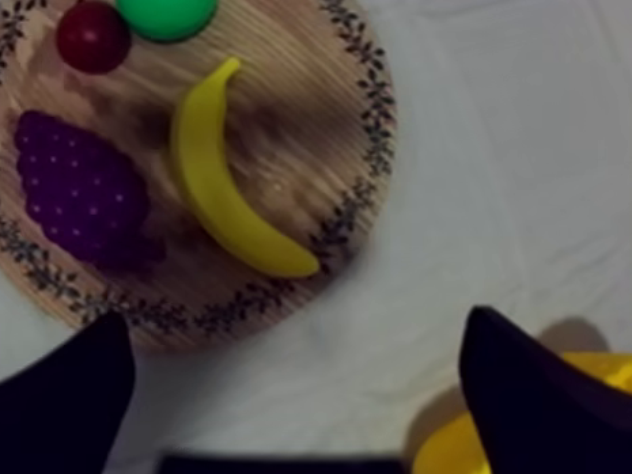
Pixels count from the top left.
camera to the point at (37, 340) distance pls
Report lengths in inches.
12.3 in
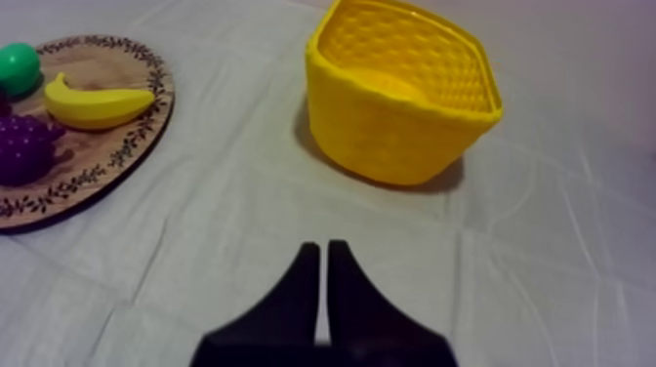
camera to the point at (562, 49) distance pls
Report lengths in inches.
21.5 in
